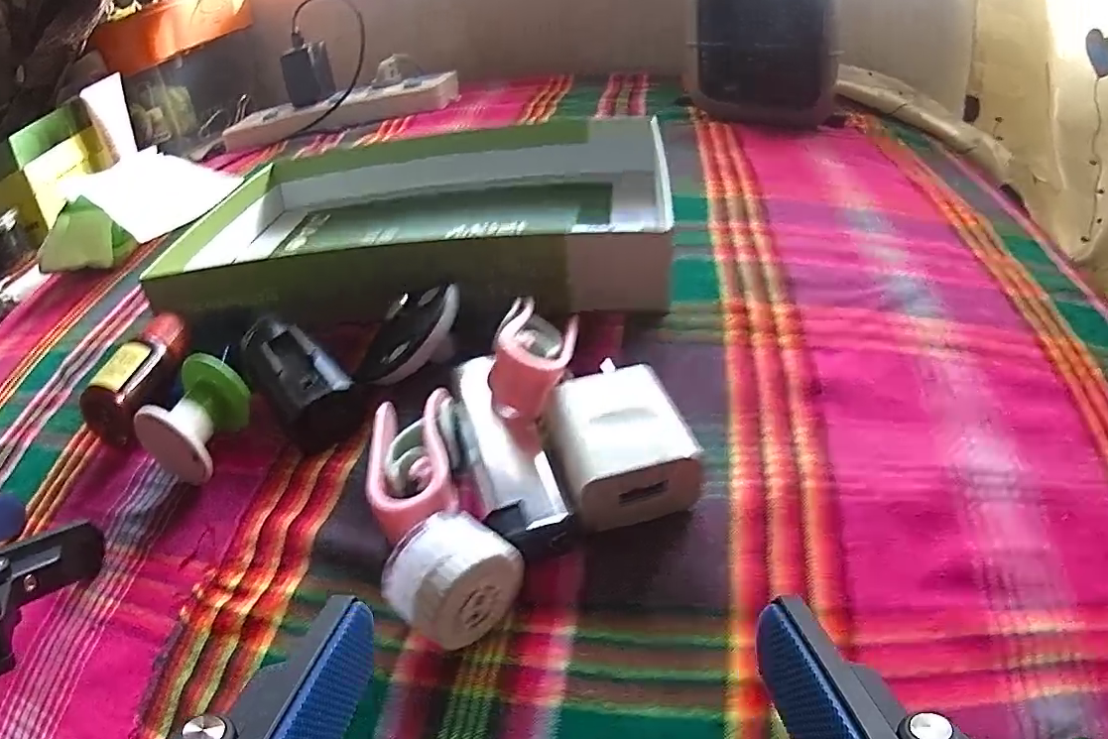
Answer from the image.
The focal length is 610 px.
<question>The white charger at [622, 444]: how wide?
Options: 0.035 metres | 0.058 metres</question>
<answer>0.035 metres</answer>
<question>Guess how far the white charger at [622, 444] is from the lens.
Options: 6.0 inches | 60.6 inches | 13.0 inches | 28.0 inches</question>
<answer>6.0 inches</answer>
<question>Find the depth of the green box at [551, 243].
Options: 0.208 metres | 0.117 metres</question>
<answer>0.208 metres</answer>
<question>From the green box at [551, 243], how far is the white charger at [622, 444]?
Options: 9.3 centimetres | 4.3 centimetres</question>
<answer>9.3 centimetres</answer>
